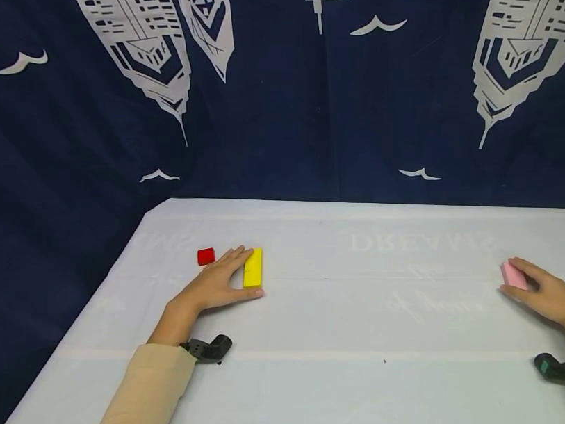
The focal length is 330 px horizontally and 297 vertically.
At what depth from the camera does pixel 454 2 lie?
41.0 centimetres

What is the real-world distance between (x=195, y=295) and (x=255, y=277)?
0.399ft

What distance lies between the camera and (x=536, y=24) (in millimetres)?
394

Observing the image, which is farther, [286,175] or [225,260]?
[286,175]

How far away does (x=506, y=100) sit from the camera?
0.483 m

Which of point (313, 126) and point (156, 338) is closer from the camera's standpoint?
point (156, 338)

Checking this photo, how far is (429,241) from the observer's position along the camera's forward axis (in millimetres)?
622

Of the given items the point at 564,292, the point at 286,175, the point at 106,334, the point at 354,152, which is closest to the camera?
the point at 564,292

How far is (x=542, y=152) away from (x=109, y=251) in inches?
33.38

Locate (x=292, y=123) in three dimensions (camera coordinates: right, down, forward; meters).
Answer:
(0.020, -0.176, 0.596)

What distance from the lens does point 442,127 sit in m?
0.552

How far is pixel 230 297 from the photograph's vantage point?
0.544 meters

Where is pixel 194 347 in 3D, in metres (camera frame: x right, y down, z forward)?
(-0.118, 0.204, 0.474)

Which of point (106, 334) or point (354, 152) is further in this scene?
point (354, 152)

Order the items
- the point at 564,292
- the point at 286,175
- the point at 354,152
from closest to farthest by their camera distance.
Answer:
1. the point at 564,292
2. the point at 354,152
3. the point at 286,175

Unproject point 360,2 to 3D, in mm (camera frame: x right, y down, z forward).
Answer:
(105, -314, 432)

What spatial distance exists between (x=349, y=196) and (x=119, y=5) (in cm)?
52.4

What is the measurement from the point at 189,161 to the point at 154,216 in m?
0.167

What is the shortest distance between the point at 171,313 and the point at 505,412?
474 mm

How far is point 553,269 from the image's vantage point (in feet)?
1.749

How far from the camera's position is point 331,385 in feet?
1.461

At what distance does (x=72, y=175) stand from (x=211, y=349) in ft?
1.409

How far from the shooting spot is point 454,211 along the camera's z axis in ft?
2.238
